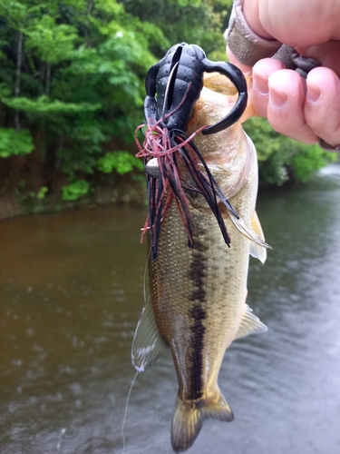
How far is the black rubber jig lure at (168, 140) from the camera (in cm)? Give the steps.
Edge pixels: (180, 43), (154, 259)
Physical size ≈ 10.3 cm
Apparent size = √((180 − 154)² + (259 − 43)²) = 218 px
Focal length ≈ 340 px
Depth = focal length × physical size ÷ apparent size = 340 × 10.3 ÷ 218 = 16.1 cm
